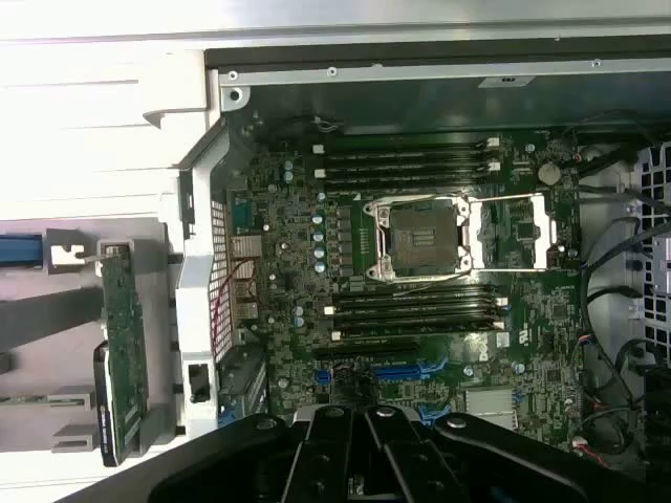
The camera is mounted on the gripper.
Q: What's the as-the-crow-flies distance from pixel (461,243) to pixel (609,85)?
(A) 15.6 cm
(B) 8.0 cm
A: (A) 15.6 cm
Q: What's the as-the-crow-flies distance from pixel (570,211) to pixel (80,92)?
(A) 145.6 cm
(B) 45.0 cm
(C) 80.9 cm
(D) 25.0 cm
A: (B) 45.0 cm
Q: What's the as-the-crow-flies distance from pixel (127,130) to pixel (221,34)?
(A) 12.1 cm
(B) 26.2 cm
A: (A) 12.1 cm
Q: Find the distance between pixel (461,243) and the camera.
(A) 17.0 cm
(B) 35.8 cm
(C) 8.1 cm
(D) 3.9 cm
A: (B) 35.8 cm
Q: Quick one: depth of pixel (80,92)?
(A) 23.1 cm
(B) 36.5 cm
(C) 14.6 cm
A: (B) 36.5 cm
